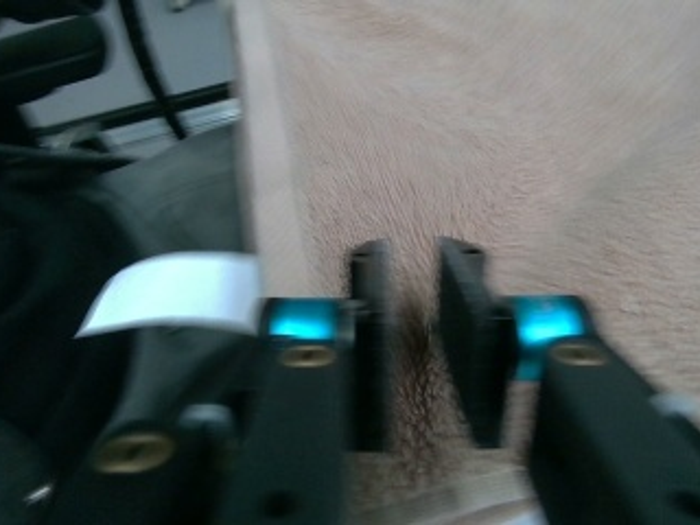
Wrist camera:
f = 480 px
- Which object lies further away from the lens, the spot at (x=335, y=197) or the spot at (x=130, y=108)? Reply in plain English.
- The spot at (x=130, y=108) is the more distant one.
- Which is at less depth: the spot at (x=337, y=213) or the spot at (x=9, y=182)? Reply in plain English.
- Pretty sure it's the spot at (x=337, y=213).
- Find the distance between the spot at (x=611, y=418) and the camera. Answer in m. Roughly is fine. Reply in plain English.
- I'd estimate 0.06 m.
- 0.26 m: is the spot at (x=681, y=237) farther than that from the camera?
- No
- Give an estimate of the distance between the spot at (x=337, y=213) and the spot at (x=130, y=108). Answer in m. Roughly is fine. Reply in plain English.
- I get 1.40 m.
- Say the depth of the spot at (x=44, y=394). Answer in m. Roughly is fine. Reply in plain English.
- I'd say 0.22 m.
